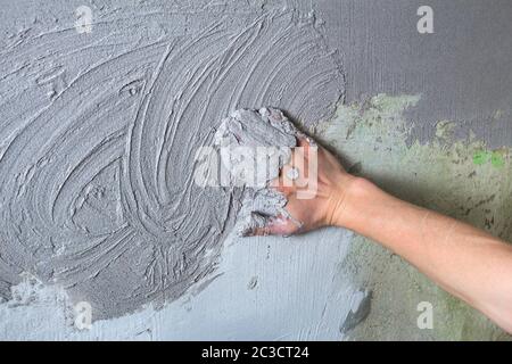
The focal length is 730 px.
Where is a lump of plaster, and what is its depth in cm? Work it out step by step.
Location: (256, 162)
Edge pixels: (255, 110), (257, 226)
Span in pixels = √((257 - 255)² + (226 - 110)²) = 116 px
True span ≈ 14.0 cm
Distance = focal length × true span / span in pixels = 730 × 14.0 / 116 = 88.1 cm
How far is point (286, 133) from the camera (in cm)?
88.8
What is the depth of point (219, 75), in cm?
86.2
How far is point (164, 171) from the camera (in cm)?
86.6
